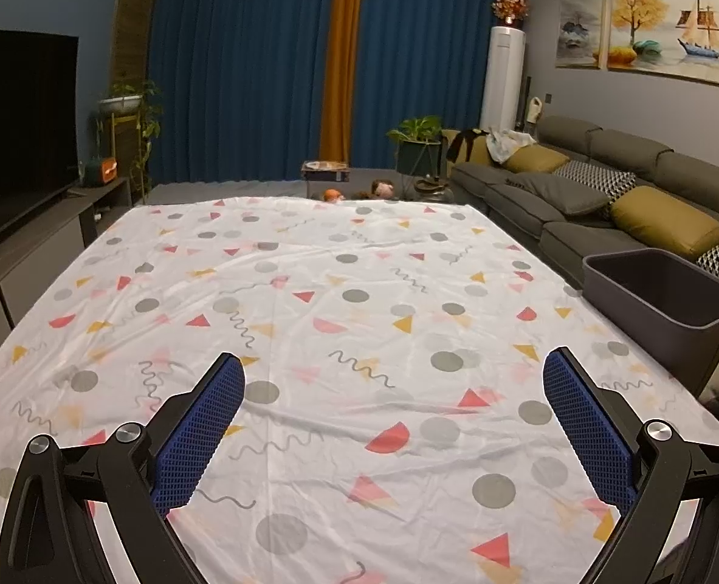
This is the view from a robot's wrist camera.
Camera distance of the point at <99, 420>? ~239 mm
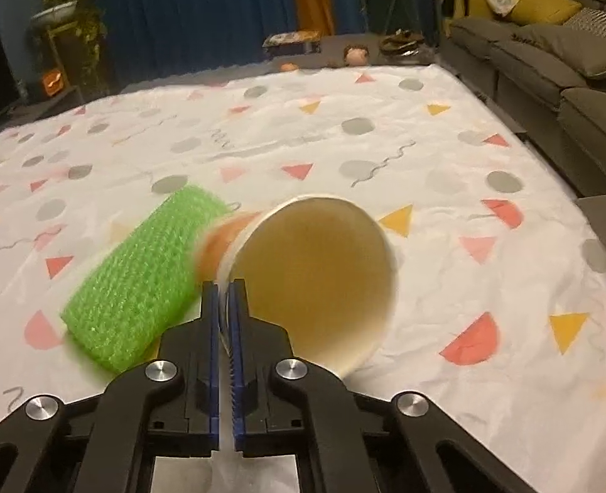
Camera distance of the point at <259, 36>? ~2751 mm
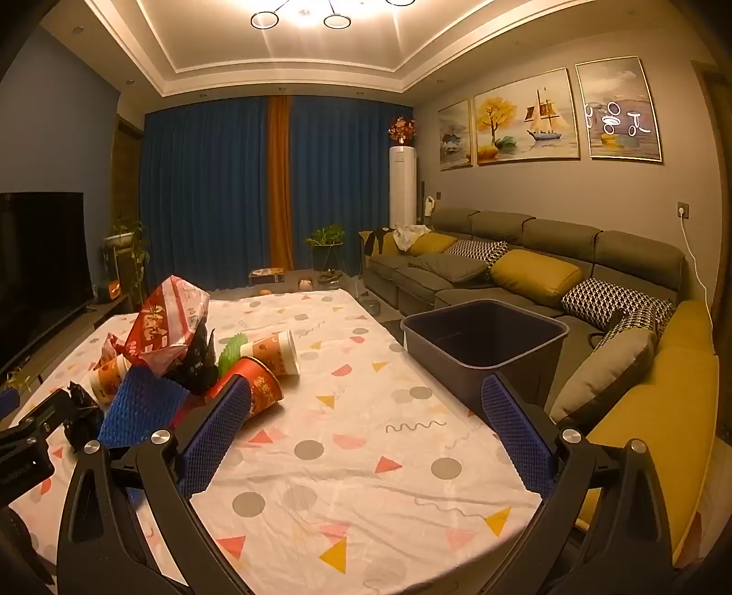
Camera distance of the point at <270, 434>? ~286 mm
